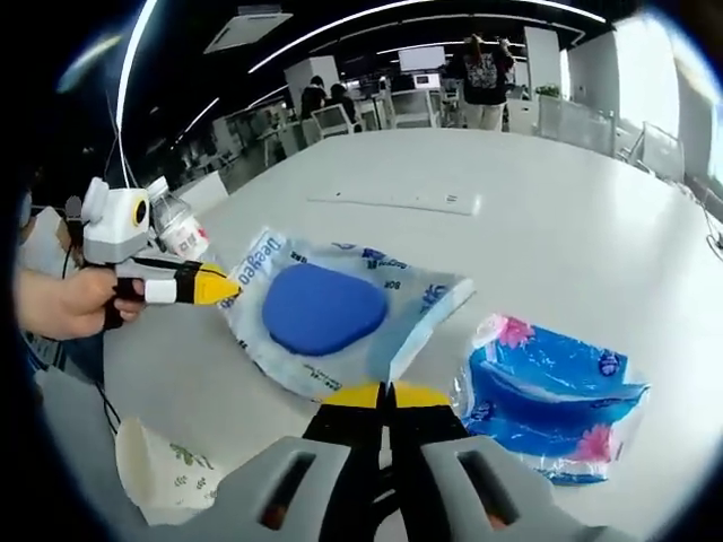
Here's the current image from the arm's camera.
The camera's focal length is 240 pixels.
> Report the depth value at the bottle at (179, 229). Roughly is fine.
0.20 m.
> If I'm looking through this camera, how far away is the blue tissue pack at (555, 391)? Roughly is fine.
0.10 m.
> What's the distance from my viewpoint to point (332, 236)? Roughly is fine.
0.30 m.
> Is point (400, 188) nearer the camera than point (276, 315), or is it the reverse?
Point (276, 315).
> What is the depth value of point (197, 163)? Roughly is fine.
3.38 m.
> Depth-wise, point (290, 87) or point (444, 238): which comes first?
Point (444, 238).
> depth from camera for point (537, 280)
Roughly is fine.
0.19 m.
